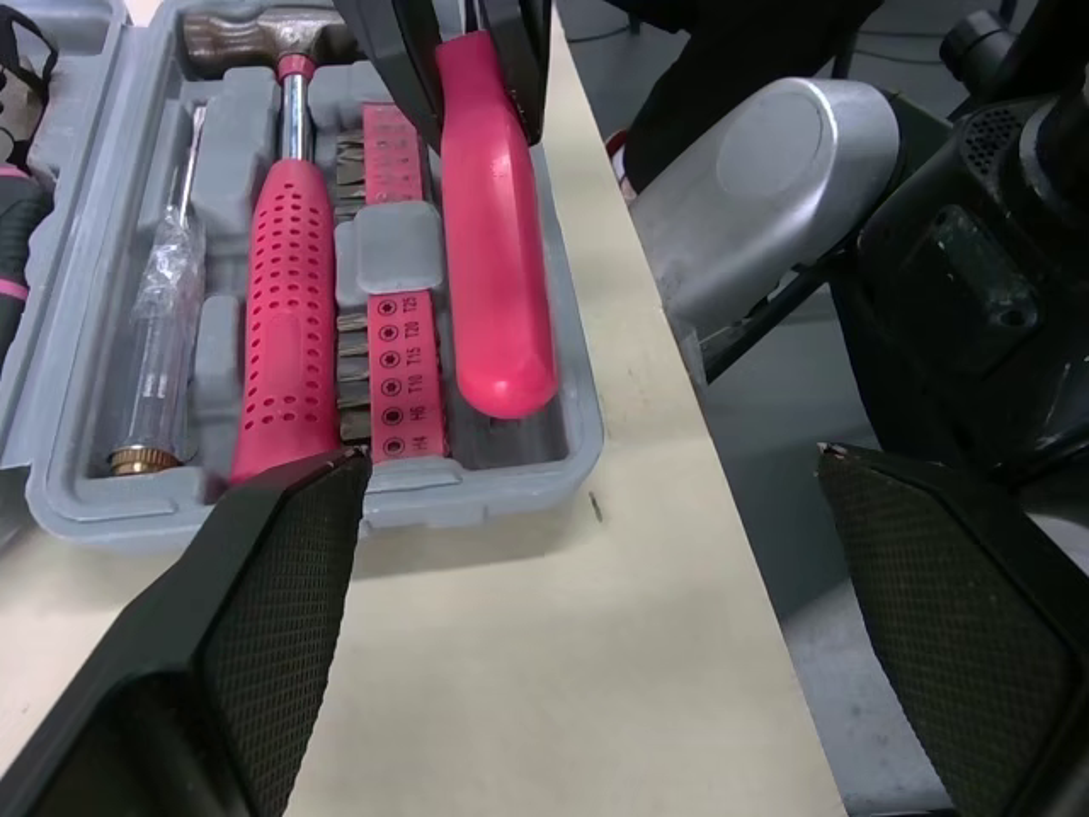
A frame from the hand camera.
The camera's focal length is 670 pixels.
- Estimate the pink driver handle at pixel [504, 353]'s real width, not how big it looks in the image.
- 0.020 m
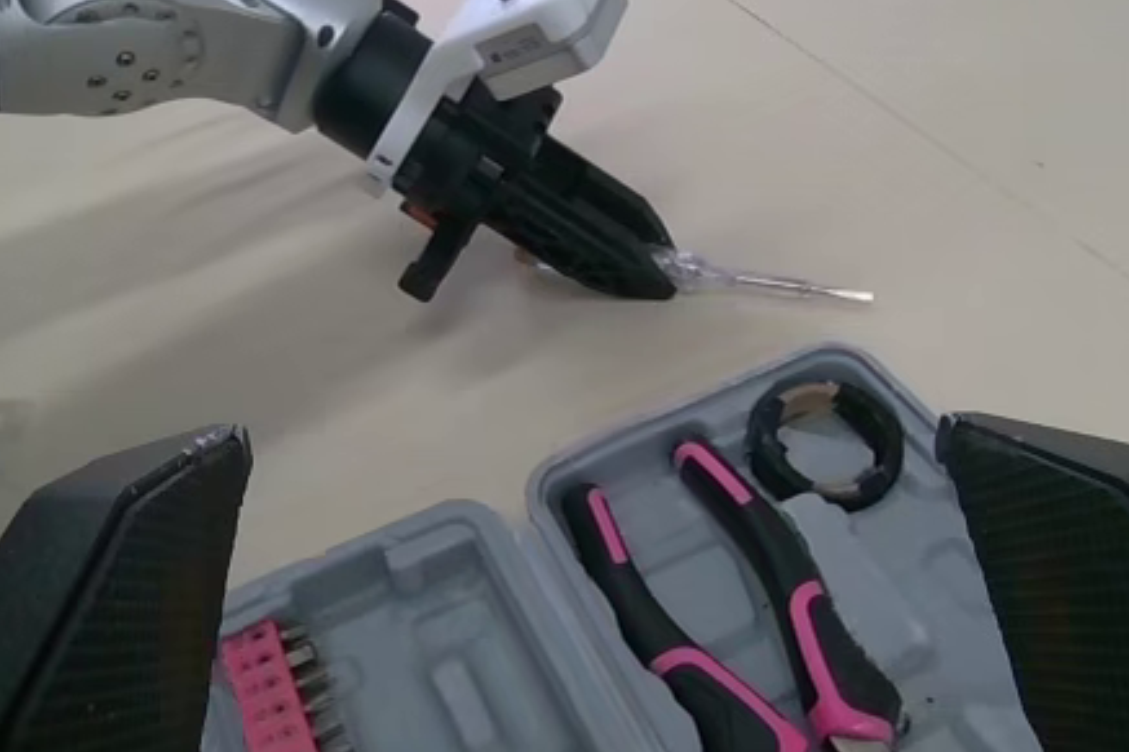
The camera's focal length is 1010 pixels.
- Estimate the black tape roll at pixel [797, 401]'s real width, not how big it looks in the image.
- 0.046 m
